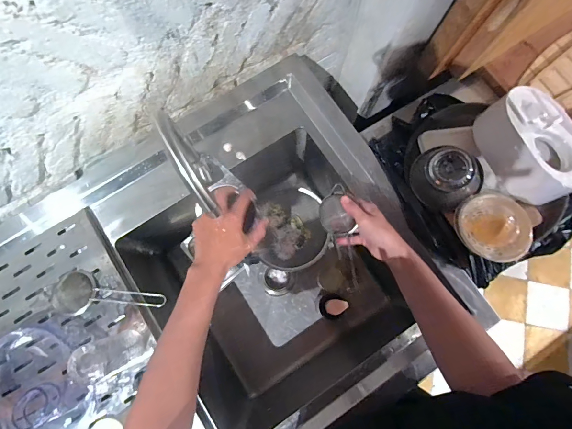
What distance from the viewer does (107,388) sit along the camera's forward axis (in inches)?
24.11

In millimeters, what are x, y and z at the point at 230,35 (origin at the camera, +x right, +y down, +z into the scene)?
(-112, -365, 661)

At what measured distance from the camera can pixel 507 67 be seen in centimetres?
74.8

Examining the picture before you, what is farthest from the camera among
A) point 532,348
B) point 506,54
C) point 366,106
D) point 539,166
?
point 532,348

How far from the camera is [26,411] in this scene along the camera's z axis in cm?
56.8

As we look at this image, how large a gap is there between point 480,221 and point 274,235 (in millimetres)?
538

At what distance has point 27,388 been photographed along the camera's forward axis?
61.2cm

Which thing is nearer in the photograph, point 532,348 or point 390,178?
point 390,178

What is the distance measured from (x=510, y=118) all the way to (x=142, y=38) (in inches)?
26.74

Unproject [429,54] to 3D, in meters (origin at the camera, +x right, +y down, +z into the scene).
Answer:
(0.319, -0.355, 0.709)

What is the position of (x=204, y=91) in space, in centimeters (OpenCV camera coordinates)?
(-19.3, -29.3, 77.4)

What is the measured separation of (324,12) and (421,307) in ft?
2.25

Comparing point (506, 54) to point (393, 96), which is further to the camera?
point (393, 96)

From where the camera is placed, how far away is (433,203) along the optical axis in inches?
27.27

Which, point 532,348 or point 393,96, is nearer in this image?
point 393,96

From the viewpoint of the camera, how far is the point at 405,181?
0.70m

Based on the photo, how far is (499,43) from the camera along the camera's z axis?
65.9 cm

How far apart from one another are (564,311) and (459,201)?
1.21 meters

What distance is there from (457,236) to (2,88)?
0.81 meters

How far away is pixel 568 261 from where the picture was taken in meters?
1.41

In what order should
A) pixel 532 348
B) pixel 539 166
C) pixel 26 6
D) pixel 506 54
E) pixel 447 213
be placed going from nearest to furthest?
pixel 26 6 < pixel 539 166 < pixel 447 213 < pixel 506 54 < pixel 532 348

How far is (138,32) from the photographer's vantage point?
1.768ft

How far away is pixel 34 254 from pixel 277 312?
1.957 feet
